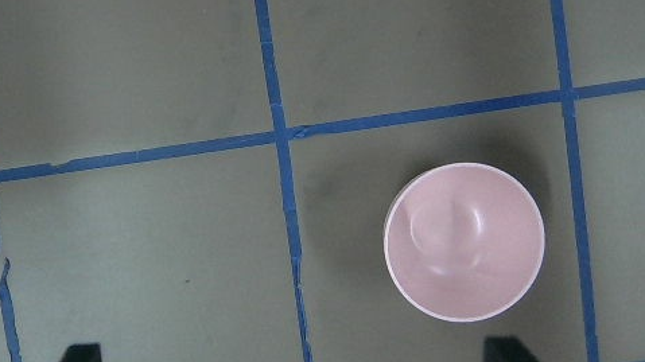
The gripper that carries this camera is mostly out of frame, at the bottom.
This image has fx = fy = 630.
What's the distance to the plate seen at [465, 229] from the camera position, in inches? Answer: 20.2 inches
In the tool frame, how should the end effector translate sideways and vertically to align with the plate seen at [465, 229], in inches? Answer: Right 6.6 inches, then down 2.4 inches
